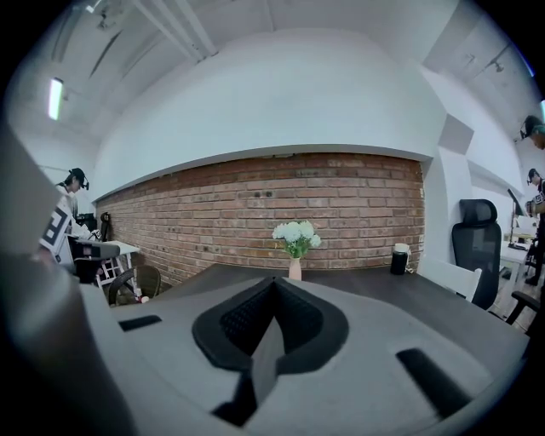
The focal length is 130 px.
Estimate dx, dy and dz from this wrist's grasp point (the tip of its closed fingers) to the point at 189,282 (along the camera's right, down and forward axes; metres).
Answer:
(-0.400, 0.272, 0.405)

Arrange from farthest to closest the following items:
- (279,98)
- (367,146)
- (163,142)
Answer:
(163,142)
(279,98)
(367,146)

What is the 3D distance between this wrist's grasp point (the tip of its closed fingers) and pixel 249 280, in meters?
0.549

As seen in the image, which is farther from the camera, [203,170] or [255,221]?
[203,170]

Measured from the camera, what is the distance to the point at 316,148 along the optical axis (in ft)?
2.015

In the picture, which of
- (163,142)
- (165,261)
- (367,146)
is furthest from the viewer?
(165,261)

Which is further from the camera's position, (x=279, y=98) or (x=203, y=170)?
(x=203, y=170)

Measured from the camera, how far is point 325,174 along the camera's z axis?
69.0 centimetres

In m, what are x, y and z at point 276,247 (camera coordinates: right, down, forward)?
(0.011, 0.190, 0.735)

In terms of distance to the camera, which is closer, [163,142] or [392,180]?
[392,180]

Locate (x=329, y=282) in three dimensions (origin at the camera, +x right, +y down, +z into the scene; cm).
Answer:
(25.3, 31.4, 53.3)

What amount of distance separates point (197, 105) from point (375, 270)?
1595 mm

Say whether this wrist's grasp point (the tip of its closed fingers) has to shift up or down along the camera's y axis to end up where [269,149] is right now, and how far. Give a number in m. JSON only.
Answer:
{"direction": "up", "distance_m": 0.395}

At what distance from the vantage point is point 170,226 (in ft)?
2.907

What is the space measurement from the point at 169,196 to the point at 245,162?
0.715 meters

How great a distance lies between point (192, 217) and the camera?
843mm

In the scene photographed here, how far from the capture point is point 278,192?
0.737m

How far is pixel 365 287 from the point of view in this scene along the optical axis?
17.45 inches

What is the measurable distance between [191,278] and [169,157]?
82.4 cm

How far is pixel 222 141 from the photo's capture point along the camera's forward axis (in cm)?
65.1

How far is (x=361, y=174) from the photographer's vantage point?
65.3 cm

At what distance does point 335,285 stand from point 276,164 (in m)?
0.705

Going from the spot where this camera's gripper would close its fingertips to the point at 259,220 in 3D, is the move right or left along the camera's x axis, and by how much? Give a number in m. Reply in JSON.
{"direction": "left", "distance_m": 0.082}

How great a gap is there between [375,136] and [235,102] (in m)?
0.833

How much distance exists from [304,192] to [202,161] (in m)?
0.663

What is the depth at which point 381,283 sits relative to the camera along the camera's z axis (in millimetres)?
436

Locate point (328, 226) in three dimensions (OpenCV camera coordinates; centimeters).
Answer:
(29.9, 6.4, 68.6)
